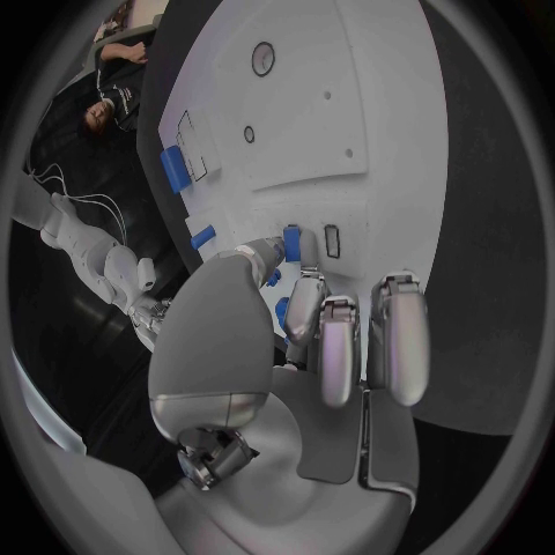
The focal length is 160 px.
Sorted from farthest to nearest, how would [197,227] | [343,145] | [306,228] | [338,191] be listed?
[197,227], [306,228], [338,191], [343,145]

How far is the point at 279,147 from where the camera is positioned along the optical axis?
10.4 centimetres

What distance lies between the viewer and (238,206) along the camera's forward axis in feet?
0.602

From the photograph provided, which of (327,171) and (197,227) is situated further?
(197,227)

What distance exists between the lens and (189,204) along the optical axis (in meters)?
0.274

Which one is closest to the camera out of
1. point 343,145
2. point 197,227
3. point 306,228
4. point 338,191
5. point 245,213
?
point 343,145

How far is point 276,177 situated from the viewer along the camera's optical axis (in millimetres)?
119

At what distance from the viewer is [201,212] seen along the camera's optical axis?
24.2 centimetres

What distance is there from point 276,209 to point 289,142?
5.1 centimetres

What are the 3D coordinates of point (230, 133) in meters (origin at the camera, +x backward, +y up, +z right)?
(-0.120, 0.110, -0.047)

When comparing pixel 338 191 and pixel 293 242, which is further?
pixel 293 242

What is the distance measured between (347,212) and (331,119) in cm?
5.1

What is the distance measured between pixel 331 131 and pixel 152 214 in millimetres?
1032

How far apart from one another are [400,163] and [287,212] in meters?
0.093

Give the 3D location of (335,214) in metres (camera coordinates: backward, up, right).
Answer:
(-0.106, 0.037, 0.041)

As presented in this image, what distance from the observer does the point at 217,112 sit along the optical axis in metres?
0.124

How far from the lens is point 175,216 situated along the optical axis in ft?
1.293

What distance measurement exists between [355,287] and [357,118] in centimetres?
11.1

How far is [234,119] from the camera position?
0.111 metres

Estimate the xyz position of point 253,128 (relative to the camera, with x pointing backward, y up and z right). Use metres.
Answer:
(-0.106, 0.099, -0.022)

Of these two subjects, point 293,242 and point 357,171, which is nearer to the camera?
point 357,171

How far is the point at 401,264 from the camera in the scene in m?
0.096

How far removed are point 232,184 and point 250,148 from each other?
5.8 centimetres
